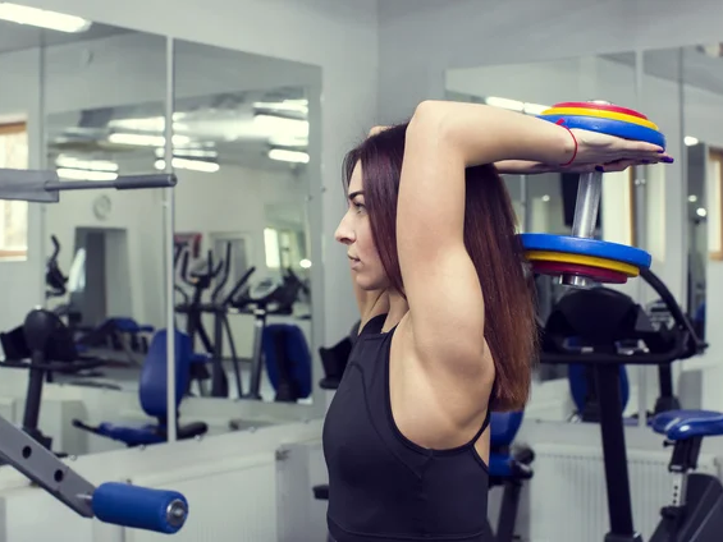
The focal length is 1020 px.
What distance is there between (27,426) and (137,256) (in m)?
0.88

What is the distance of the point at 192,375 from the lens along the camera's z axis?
397 cm

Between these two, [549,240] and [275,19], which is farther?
[275,19]

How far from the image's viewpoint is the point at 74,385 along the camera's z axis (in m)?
3.57

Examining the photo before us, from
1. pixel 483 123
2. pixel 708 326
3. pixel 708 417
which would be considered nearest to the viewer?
pixel 483 123

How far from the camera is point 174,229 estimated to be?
3.87 meters

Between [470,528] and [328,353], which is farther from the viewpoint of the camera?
[328,353]

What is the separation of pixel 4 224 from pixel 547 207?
220 centimetres

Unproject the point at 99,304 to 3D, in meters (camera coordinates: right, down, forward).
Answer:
(-1.00, 0.13, 3.86)

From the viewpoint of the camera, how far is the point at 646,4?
4.08m

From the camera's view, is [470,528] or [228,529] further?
[228,529]

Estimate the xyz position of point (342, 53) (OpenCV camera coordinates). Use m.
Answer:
(-0.09, -0.98, 4.58)

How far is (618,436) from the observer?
3439 millimetres

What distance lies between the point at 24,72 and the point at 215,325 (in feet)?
4.16

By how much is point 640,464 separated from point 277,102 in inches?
82.8

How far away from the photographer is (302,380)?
4.42 metres

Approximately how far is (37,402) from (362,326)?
2.18 m

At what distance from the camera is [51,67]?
137 inches

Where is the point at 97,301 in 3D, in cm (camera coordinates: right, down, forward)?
(-100, 11, 385)

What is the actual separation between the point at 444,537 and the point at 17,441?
1.07 metres

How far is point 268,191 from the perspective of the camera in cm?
431

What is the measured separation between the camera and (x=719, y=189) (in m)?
3.93

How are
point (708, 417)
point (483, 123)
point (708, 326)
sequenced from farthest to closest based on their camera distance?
1. point (708, 326)
2. point (708, 417)
3. point (483, 123)
